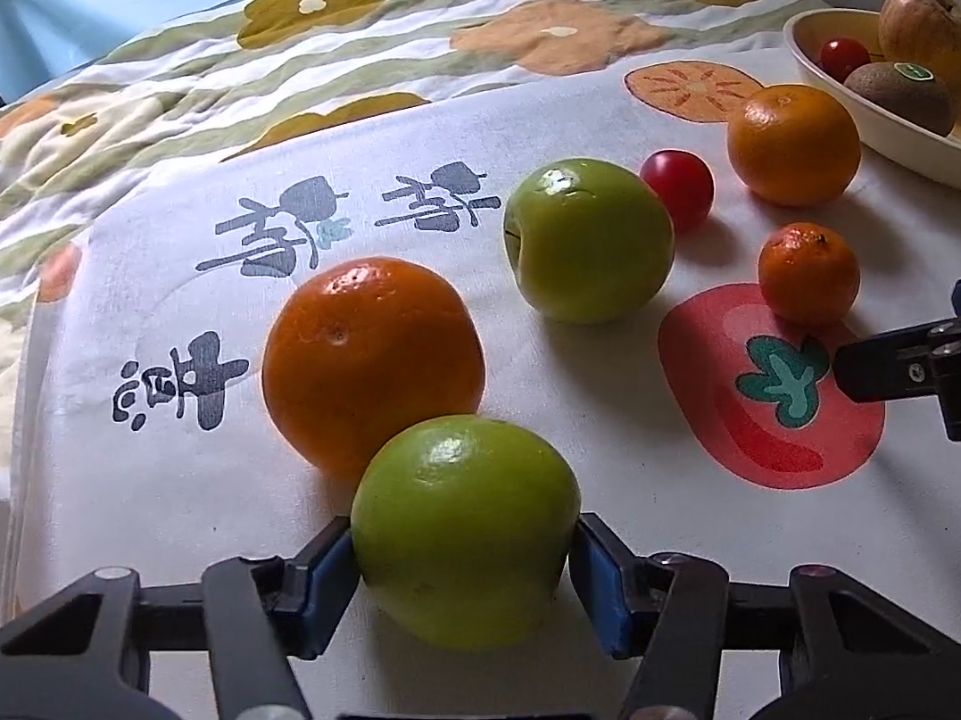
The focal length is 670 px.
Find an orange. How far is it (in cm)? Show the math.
Pixel: (373, 363)
Endpoints: (271, 418), (463, 303)
Size in the image = √((463 − 271)² + (418 − 303)²) = 224 px
Real size ≈ 5.9 cm
Distance = focal length × real size / size in the image = 670 × 5.9 / 224 = 17.6 cm
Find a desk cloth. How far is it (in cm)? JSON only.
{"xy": [633, 462], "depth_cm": 18.5}
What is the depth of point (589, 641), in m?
0.152
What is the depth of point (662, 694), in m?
0.066
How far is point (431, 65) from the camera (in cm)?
77.1
